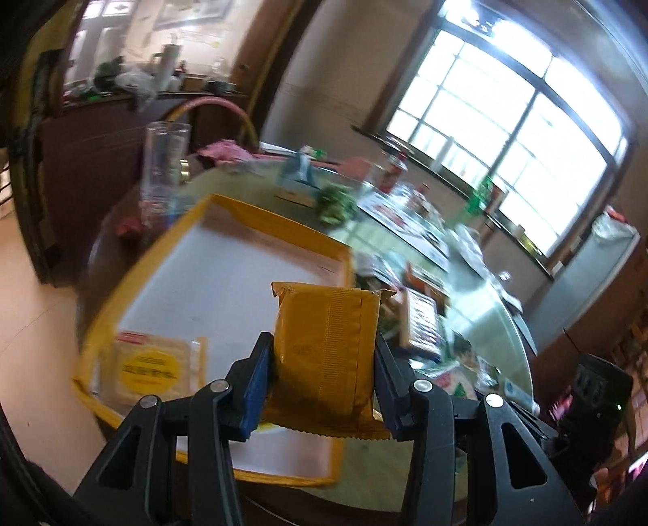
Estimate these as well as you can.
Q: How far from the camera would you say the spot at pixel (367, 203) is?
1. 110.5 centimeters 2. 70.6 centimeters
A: 2. 70.6 centimeters
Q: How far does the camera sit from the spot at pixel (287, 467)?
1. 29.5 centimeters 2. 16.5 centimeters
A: 2. 16.5 centimeters
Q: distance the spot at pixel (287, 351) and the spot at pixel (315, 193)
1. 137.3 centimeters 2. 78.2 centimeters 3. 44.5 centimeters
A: 3. 44.5 centimeters
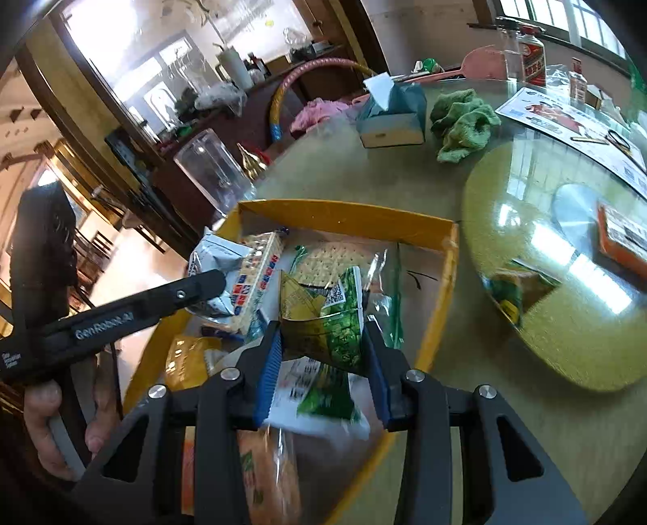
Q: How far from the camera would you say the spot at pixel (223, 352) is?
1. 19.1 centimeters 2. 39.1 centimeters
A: 1. 19.1 centimeters
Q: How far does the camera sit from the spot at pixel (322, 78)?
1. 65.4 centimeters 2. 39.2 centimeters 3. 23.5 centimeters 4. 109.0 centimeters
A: 4. 109.0 centimeters
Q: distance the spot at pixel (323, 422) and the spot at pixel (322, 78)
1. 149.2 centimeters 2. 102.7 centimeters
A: 1. 149.2 centimeters
